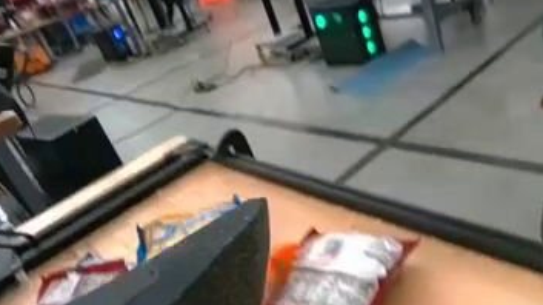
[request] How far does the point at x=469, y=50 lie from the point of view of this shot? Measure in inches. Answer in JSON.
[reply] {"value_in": 126.5}
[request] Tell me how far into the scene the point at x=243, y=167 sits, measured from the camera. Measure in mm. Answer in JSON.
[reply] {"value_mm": 785}
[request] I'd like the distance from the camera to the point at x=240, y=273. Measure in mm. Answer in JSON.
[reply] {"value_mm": 93}
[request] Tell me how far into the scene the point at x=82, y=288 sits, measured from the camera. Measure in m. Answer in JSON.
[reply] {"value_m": 0.527}
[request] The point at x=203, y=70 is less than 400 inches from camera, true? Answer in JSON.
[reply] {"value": true}
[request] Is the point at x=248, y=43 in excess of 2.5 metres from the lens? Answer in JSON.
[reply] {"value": true}
